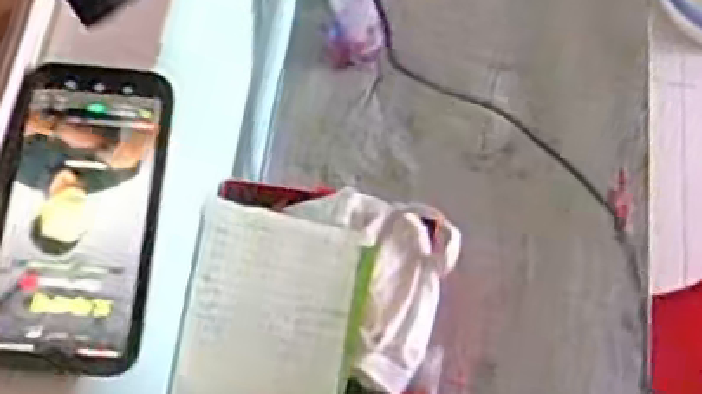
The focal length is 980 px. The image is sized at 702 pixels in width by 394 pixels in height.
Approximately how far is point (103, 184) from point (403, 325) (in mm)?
389

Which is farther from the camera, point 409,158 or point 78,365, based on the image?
point 409,158

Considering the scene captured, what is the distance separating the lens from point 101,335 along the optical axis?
1.564 ft

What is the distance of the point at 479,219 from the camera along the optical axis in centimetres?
101.3

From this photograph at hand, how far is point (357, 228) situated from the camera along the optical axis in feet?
2.80

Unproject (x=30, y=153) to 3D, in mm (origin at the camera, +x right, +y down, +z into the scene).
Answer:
(-169, -23, 514)

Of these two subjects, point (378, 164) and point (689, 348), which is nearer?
point (378, 164)

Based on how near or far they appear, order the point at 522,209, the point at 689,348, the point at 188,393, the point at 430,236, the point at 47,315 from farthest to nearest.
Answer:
the point at 689,348, the point at 522,209, the point at 430,236, the point at 188,393, the point at 47,315

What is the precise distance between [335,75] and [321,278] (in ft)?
0.94

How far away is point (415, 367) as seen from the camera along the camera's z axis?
2.712 feet

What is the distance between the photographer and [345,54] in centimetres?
104.3

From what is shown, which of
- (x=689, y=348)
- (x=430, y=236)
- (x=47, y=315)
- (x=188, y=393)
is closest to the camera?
(x=47, y=315)

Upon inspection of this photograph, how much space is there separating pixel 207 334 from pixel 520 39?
527 mm

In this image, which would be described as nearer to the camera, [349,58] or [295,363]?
[295,363]

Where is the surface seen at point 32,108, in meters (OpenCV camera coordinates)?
(-0.172, -0.048, 0.526)

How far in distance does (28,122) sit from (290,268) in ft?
1.12

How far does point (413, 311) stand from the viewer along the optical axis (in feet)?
2.79

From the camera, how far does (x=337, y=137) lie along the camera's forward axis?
1027 millimetres

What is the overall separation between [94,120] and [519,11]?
2.250ft

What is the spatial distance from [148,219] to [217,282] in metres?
0.31

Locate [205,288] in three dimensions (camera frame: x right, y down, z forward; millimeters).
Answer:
(-121, 76, 812)

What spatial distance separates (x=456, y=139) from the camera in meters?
1.04

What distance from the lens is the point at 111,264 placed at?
49.4cm
